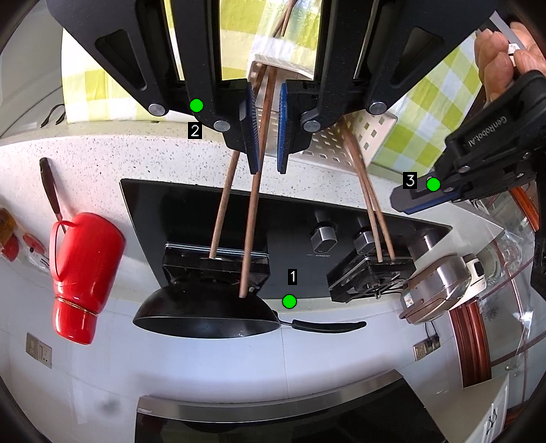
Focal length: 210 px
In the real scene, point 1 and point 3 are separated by 701mm, point to point.
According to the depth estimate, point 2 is 66mm from the camera.
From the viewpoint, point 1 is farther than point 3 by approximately 620mm.
